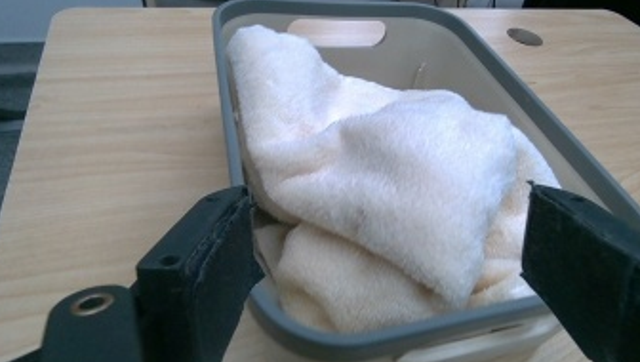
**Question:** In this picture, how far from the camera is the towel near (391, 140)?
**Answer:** About 7.4 inches.

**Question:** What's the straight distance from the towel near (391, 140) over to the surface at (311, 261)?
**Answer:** About 2.6 inches.

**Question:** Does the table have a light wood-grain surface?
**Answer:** Yes, the table has a light wood-grain surface.

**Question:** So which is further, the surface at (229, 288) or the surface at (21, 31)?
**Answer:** The surface at (21, 31).

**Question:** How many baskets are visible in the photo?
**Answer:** One basket.

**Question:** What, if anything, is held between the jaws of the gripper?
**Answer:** The gripper does not appear to be holding anything, as its jaws are open.

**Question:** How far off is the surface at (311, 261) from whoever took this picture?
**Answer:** About 7.5 inches.

